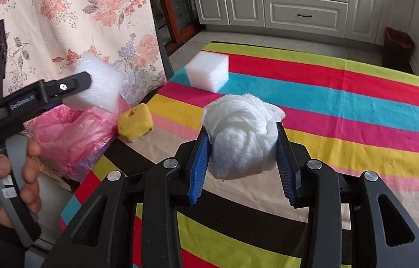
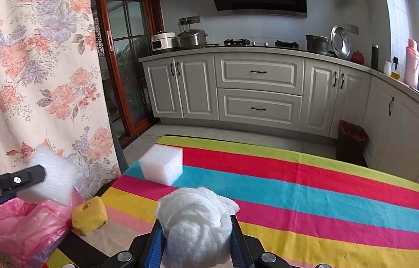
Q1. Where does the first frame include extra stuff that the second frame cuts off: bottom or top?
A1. bottom

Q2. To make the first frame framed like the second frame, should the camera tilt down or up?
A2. up

